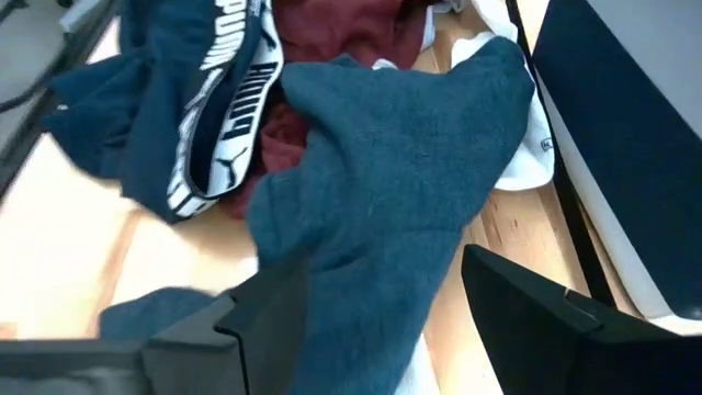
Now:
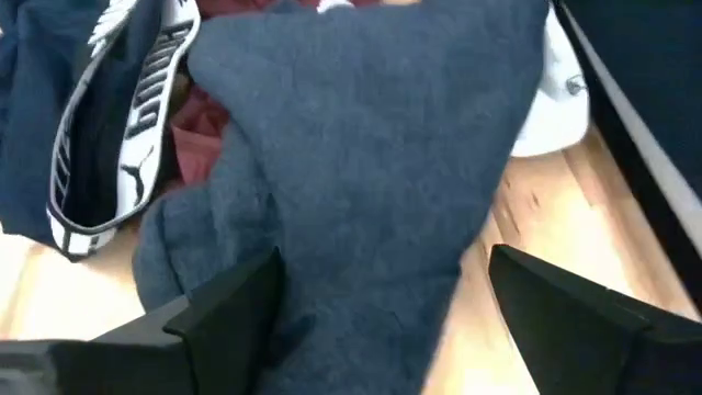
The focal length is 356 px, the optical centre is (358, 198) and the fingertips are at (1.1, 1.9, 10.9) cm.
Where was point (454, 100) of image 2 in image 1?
[466, 138]
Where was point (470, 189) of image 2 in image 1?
[473, 187]
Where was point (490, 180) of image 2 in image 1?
[487, 185]
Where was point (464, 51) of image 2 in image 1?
[475, 108]
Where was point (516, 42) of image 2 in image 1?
[510, 107]
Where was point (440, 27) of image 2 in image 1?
[459, 91]
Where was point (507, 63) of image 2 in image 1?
[503, 120]
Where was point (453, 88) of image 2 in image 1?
[466, 130]
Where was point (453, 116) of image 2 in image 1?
[465, 147]
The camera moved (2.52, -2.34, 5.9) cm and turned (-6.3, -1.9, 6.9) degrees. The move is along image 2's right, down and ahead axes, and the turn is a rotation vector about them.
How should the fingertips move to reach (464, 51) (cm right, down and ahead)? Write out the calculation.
Same point in image 1: (475, 108)
Lens distortion: small
Without the rotation = (475, 108) rotated by (6.3, 1.9, -6.9) degrees = (478, 49)
Shift in x = 478 − 464 = 14 px
Pixels from centre = 478 − 358 = 120 px
Depth = (focal length × move right − pixels from centre × move ahead) / shift = (356 × 2.52 − 120 × 5.9) / 14 = (897.12 − 708) / 14 = 189.12 / 14 = 13.5 cm
Right of the camera = (x − centre x) × depth / focal length = (464 − 358) × 13.5 / 356 = 4.0 cm
Down from the camera = (y − centre y) × depth / focal length = (51 − 198) × 13.5 / 356 = -5.6 cm
From the fingertips = (right, down, depth) − fingertips = (4.0, -5.6, 13.5) − (1.1, 1.9, 10.9) = (2.9, -7.5, 2.6) cm
Would the fingertips close on that exact spot? no
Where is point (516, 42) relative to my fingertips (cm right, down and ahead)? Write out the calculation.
Same point in image 1: (510, 107)
Lens distortion: small
Without the rotation = (510, 107) rotated by (6.3, 1.9, -6.9) degrees = (515, 43)
Shift in x = 515 − 516 = -1 px, too small to triangulate
Depth ≈ 13.8 cm
Right of the camera = (x − centre x) × depth / focal length = (516 − 358) × 13.8 / 356 = 6.1 cm
Down from the camera = (y − centre y) × depth / focal length = (42 − 198) × 13.8 / 356 = -6.0 cm
From the fingertips = (right, down, depth) − fingertips = (6.1, -6.0, 13.8) − (1.1, 1.9, 10.9) = (5.0, -7.9, 2.9) cm
Would the fingertips close on that exact spot? no
